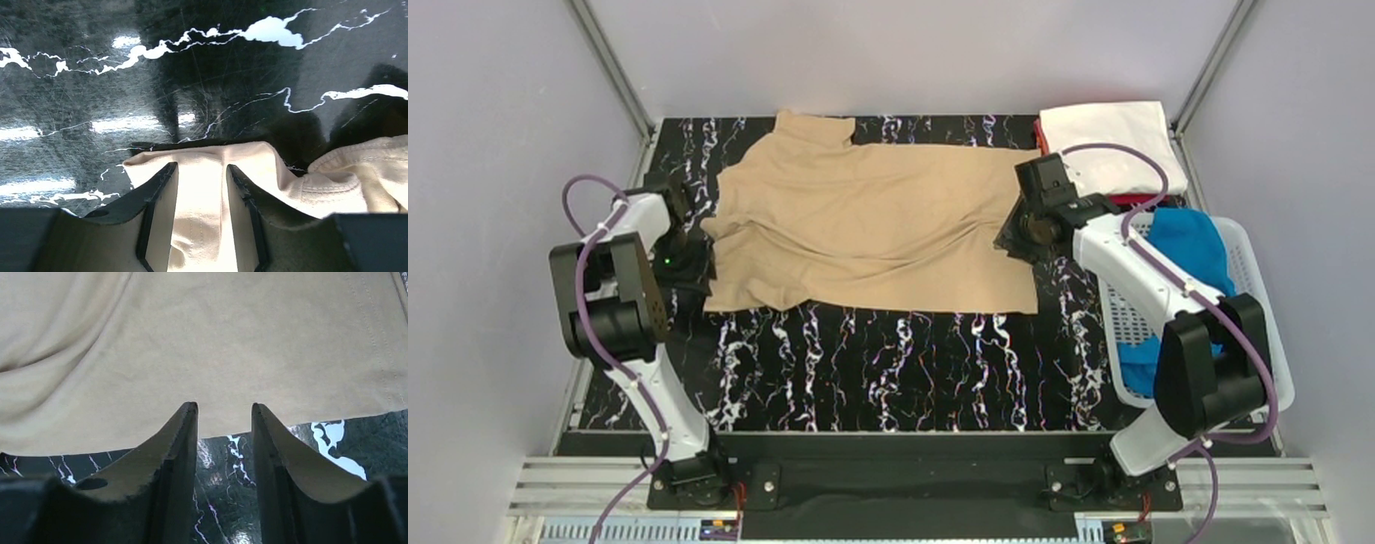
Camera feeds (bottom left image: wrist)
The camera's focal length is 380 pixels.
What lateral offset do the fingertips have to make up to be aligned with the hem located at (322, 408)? right by 6.5 centimeters
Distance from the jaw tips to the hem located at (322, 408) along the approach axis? 6.0 centimeters
